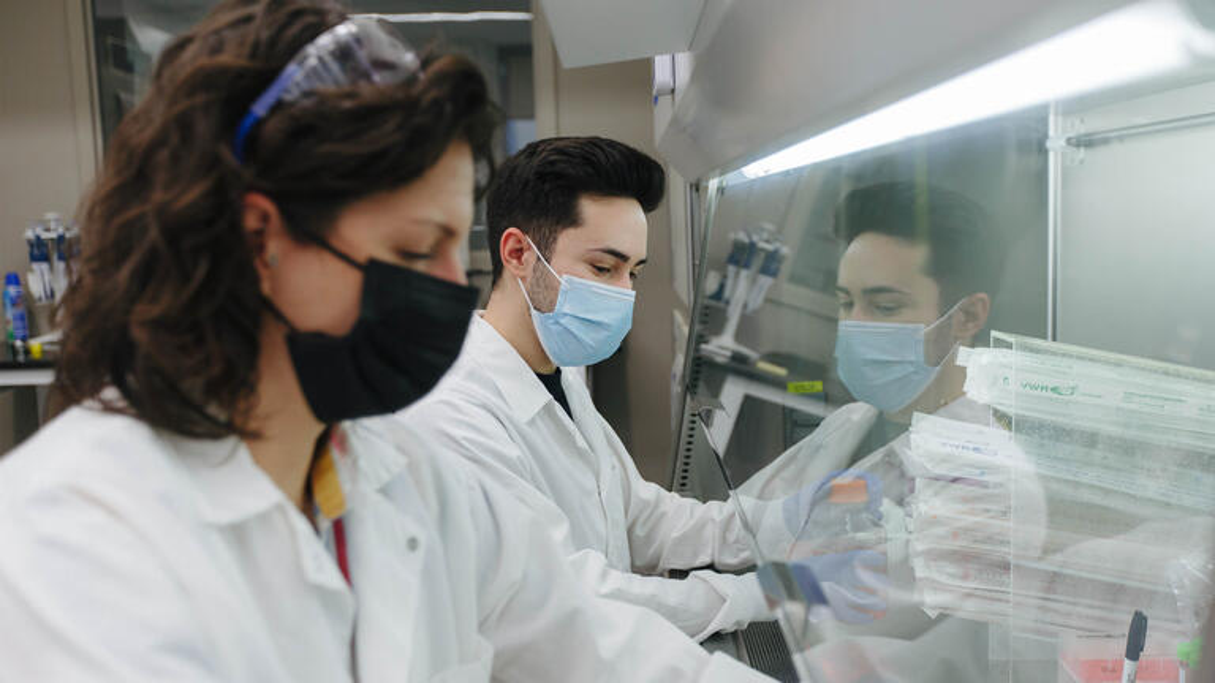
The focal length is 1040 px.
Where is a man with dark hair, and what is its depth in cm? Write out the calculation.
Location: (548, 394)
Edge pixels: (514, 157), (657, 645)
Apparent size = √((657 - 514)² + (645 - 157)²) = 509 px
Physical size ≈ 61.7 cm
Depth = focal length × physical size / apparent size = 1040 × 61.7 / 509 = 126.1 cm
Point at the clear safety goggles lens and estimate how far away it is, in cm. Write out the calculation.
Location: (334, 68)
Edge pixels: (236, 130), (399, 38)
Apparent size = √((399 - 236)² + (130 - 38)²) = 187 px
Physical size ≈ 12.4 cm
Depth = focal length × physical size / apparent size = 1040 × 12.4 / 187 = 69.0 cm
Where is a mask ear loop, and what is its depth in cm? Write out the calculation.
Location: (546, 266)
Edge pixels: (530, 237), (535, 310)
Apparent size = √((535 - 530)² + (310 - 237)²) = 73 px
Physical size ≈ 8.7 cm
Depth = focal length × physical size / apparent size = 1040 × 8.7 / 73 = 123.9 cm
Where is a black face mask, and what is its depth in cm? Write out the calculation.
Location: (383, 343)
Edge pixels: (304, 397), (469, 286)
Apparent size = √((469 - 304)² + (397 - 286)²) = 199 px
Physical size ≈ 14.1 cm
Depth = focal length × physical size / apparent size = 1040 × 14.1 / 199 = 73.7 cm
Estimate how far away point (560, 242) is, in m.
1.242
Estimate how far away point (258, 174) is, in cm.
68.7
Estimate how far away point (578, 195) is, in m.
1.245
